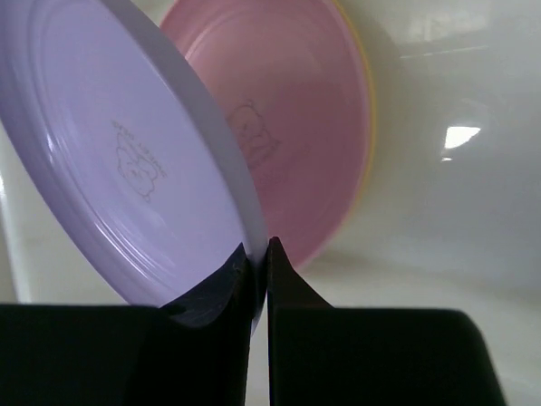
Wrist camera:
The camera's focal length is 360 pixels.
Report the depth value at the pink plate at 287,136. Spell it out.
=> Two hundred thirty millimetres.
